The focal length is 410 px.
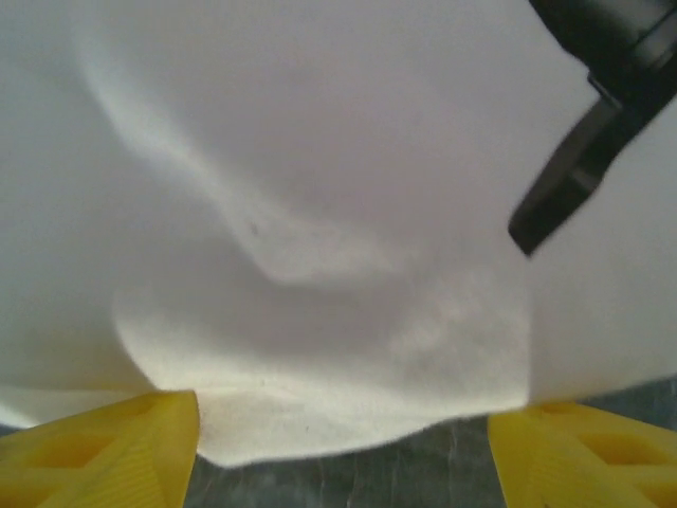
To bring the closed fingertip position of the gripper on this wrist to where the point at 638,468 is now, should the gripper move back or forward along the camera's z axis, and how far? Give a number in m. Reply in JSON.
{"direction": "back", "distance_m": 0.034}

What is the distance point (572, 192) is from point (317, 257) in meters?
0.065

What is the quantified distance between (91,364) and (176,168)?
49mm

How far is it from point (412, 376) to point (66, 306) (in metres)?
0.082

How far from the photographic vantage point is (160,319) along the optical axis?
96mm

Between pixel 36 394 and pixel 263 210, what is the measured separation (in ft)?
0.216

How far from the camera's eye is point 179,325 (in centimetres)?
9.6

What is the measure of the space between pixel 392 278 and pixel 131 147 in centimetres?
6.9

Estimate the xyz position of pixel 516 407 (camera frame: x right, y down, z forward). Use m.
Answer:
(0.036, 0.032, 0.084)

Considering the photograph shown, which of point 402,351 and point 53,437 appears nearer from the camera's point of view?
point 53,437

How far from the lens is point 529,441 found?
0.075 meters

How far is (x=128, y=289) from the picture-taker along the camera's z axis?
96 millimetres

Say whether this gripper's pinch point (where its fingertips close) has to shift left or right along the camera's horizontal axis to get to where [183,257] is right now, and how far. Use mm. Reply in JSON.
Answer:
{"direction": "left", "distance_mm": 38}

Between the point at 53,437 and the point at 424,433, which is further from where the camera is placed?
the point at 424,433

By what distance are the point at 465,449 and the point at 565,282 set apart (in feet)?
0.171

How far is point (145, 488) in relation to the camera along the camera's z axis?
0.070 meters

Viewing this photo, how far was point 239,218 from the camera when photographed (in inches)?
3.83

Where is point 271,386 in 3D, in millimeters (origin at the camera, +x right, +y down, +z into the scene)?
(-17, 33, 100)

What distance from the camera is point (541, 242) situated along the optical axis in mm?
103

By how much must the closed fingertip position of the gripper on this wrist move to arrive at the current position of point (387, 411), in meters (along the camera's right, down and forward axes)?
(0.011, 0.004, 0.007)

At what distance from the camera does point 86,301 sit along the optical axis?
0.094 metres

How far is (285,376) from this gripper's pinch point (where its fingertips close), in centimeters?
1.6

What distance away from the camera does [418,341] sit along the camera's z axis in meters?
0.100

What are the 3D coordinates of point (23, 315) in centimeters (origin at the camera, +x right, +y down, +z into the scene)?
(-7.1, 1.5, 9.1)
